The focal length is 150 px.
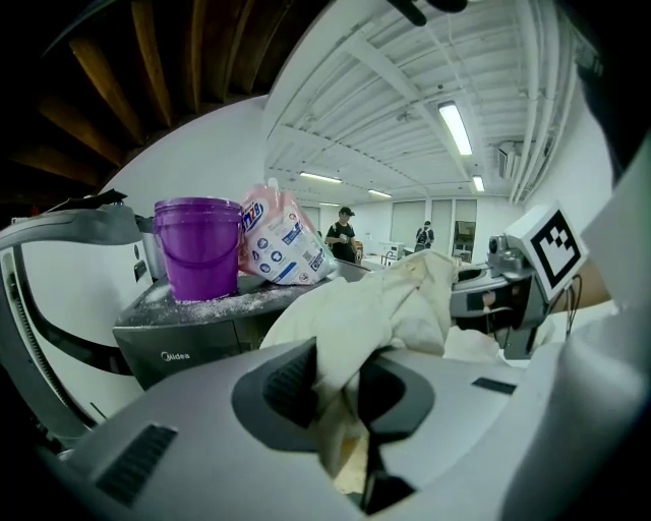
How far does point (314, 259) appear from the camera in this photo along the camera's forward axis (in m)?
0.326

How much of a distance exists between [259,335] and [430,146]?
3345 mm

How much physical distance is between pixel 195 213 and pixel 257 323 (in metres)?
0.189

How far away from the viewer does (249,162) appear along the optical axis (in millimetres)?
1350

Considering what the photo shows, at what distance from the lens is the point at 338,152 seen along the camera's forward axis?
2.652m

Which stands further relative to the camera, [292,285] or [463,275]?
[292,285]

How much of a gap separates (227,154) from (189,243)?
1594mm

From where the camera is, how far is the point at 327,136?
2174 millimetres

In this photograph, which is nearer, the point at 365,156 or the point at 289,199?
the point at 289,199

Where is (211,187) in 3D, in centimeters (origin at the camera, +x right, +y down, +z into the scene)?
(-106.7, -69.9, 115.8)

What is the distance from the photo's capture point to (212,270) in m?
0.221

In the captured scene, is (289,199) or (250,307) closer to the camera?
(250,307)

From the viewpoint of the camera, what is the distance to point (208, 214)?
0.196 m

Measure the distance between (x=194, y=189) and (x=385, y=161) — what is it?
11.395ft

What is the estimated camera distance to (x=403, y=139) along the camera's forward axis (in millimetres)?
1992

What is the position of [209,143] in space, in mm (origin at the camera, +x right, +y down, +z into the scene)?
(-1073, -1097, 1000)

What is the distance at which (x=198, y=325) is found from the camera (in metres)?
0.162

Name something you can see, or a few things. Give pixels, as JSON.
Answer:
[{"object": "fabric", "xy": [377, 321]}]
